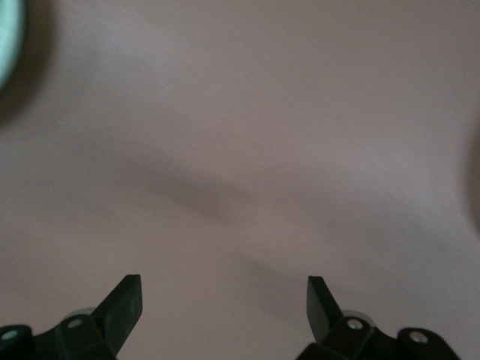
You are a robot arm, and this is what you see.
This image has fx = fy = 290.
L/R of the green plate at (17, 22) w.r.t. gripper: Left.
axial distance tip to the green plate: 5.0 cm.
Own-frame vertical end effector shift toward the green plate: Up.
